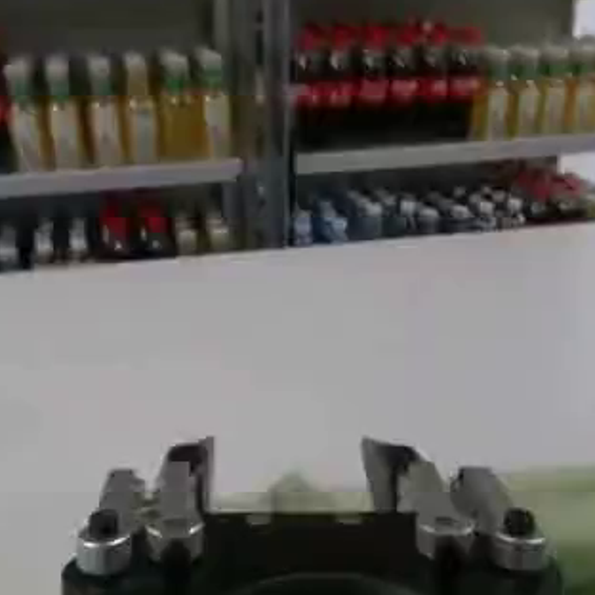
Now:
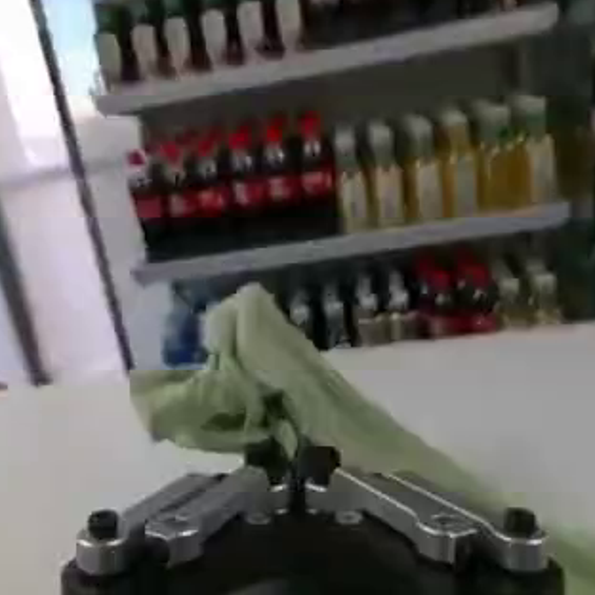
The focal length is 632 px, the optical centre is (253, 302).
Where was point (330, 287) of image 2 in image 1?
[7, 229]
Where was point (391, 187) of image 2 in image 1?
[68, 127]
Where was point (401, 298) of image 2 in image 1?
[79, 244]
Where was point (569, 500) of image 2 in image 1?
[58, 428]
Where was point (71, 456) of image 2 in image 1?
out of view
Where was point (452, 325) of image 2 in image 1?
hidden
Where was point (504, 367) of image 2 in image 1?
[73, 300]
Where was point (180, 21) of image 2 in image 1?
out of view
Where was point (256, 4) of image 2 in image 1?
out of view
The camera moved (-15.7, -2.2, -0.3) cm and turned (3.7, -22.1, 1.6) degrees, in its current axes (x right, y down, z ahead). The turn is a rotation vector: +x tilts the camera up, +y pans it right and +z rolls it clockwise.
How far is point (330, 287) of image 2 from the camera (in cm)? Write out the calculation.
Match in image 1: (7, 229)
Lens distortion: small
With the camera's turn undone = (7, 229) rotated by (-3.7, 22.1, -1.6) degrees = (262, 277)
Shift in x = 262 - 330 = -68 px
Pixels from centre = 262 - 253 = 9 px
Depth = (focal length * move right - pixels from centre * move ahead) / shift = (632 * (-15.7) - 9 * (-0.3)) / (-68) = (-9922.4 - (-2.7)) / (-68) = -9919.7 / (-68) = 145.9 cm
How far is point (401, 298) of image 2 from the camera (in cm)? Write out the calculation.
Match in image 1: (79, 244)
Lens distortion: small
With the camera's turn undone = (79, 244) rotated by (-3.7, 22.1, -1.6) degrees = (327, 288)
Shift in x = 327 - 401 = -74 px
Pixels from centre = 327 - 253 = 74 px
Depth = (focal length * move right - pixels from centre * move ahead) / shift = (632 * (-15.7) - 74 * (-0.3)) / (-74) = (-9922.4 - (-22.2)) / (-74) = -9900.2 / (-74) = 133.8 cm
